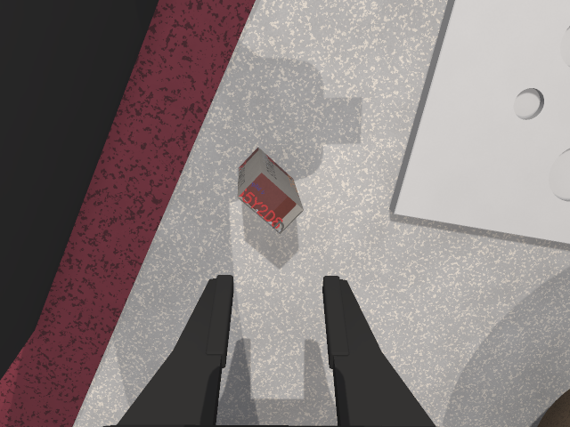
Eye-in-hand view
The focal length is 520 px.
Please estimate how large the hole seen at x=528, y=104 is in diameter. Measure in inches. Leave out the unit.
0.6
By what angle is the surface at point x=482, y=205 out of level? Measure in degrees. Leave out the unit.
0
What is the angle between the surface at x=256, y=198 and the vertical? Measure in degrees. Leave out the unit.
90
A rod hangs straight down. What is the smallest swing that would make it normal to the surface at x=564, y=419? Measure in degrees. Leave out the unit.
56
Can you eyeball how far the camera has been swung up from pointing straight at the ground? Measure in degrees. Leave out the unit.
20
